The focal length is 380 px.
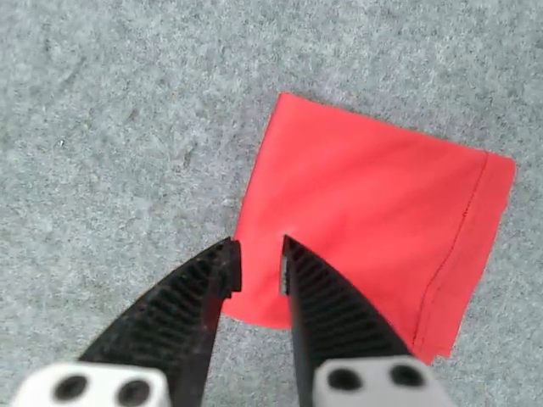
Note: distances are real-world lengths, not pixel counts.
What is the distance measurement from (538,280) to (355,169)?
181 mm

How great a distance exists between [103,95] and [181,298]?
6.88 inches

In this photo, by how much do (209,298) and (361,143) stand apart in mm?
167

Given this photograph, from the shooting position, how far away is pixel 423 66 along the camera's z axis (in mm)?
249

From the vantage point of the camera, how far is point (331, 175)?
9.49 inches

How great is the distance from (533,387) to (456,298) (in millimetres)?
151

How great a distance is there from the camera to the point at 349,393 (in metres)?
0.072

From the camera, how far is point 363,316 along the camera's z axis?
9.5 cm

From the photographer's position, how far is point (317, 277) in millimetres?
113

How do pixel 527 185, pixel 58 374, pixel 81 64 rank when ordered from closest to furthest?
1. pixel 58 374
2. pixel 81 64
3. pixel 527 185

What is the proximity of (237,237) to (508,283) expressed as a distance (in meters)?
0.212

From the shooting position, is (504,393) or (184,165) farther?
(504,393)

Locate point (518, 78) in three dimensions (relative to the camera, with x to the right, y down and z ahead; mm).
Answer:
(169, -81, 259)

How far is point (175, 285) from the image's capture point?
108mm

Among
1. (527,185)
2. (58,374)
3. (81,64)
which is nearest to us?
(58,374)

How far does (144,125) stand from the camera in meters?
0.239

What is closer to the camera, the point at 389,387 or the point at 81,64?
the point at 389,387

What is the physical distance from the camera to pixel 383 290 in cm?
25.5

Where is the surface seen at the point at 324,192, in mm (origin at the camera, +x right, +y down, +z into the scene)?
(36, -4, 242)

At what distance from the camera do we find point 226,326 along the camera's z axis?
0.900 feet

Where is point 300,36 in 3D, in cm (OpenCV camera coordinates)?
(2.1, -10.0, 23.7)

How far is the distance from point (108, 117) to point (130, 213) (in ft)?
0.201
